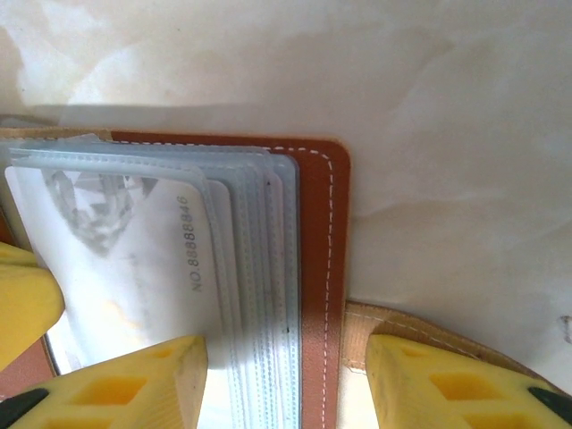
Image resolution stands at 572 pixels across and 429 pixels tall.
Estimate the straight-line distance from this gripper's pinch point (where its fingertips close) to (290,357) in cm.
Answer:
0.2

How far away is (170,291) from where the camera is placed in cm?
8.6

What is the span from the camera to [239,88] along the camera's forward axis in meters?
0.074

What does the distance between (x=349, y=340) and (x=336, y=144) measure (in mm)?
52

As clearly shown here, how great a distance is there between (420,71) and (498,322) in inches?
2.30

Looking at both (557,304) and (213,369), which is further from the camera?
(213,369)

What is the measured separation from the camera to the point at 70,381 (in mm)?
66

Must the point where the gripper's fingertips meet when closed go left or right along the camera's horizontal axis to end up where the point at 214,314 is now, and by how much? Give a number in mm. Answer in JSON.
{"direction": "left", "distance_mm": 18}

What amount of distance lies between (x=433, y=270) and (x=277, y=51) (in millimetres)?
58

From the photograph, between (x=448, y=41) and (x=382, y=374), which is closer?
(x=448, y=41)

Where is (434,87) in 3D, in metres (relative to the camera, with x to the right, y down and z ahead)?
(0.027, -0.024, 0.064)

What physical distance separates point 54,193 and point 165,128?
0.031 metres

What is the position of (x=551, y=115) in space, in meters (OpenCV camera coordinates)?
(0.047, -0.018, 0.061)

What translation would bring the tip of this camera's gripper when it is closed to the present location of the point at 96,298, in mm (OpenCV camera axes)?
(-52, -13, 2)

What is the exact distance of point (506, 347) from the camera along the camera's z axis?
0.269 ft

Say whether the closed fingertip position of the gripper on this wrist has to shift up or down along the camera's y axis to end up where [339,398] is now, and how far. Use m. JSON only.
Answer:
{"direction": "down", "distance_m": 0.018}

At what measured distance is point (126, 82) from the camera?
0.267 ft

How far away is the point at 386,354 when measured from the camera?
7.9 centimetres

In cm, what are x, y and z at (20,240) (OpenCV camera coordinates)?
(-8.0, 0.7, 10.5)

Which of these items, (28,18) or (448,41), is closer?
(448,41)

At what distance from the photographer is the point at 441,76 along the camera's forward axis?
0.207 ft

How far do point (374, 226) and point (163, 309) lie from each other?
56 mm

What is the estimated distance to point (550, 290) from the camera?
7.4 centimetres

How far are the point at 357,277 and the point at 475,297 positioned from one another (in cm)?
2.7

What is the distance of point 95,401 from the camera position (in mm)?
67
